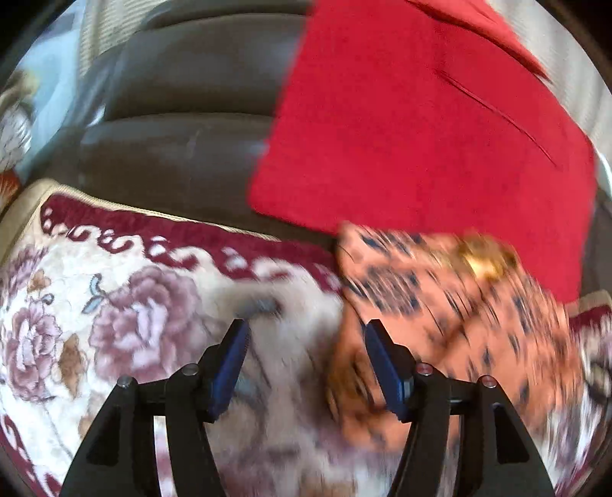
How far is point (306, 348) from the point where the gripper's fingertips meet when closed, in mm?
60

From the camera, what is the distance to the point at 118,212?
286 millimetres

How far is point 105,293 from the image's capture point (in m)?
0.19

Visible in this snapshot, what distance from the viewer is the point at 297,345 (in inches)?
7.09

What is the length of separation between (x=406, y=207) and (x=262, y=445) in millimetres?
356

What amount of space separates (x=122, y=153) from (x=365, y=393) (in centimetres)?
50.0

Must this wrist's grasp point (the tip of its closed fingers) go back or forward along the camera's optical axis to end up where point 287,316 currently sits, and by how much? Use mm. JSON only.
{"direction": "forward", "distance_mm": 68}

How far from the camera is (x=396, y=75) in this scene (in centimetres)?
26.7

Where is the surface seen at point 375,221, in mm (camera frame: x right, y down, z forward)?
(109, -61, 344)

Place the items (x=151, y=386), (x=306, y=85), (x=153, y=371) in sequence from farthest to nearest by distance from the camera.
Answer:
(x=306, y=85) > (x=153, y=371) > (x=151, y=386)

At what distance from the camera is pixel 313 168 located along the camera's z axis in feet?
1.04

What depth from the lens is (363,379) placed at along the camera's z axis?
0.14 metres

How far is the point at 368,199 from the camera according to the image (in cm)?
33.4

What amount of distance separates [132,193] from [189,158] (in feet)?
0.43

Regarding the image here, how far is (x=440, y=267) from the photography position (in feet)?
0.84

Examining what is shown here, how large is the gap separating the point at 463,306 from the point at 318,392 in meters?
0.18

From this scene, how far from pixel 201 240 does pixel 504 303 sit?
0.39 metres

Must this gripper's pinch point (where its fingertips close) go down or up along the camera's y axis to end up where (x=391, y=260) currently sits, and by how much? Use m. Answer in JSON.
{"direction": "up", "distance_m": 0.036}

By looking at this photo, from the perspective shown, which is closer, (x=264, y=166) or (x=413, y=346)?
(x=413, y=346)

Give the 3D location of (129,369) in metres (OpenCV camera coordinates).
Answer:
(-0.148, 0.092, 0.143)

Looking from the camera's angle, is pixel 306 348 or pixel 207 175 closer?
pixel 306 348

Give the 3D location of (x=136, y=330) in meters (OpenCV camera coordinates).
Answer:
(-0.154, 0.063, 0.170)

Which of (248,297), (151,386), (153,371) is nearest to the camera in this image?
(151,386)

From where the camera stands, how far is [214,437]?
4.80 inches

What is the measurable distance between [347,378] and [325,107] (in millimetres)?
337

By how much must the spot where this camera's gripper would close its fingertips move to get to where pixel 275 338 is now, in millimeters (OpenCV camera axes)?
(-23, 28, 52)

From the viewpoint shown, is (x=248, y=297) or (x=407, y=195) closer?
(x=248, y=297)
